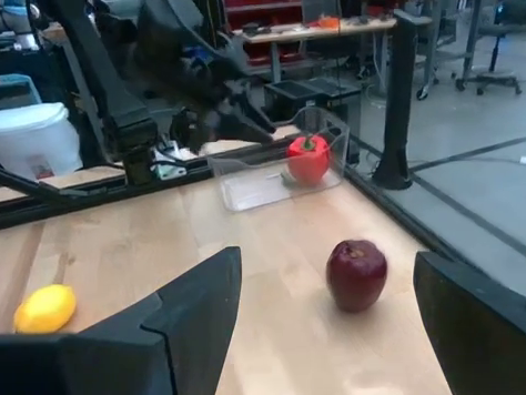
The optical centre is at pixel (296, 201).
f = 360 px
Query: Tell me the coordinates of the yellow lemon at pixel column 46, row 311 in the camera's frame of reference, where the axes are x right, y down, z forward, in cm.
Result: [-28.9, 12.5, 40.7]
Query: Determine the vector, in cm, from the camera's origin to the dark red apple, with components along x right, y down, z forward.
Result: [6.1, 7.2, 38.8]
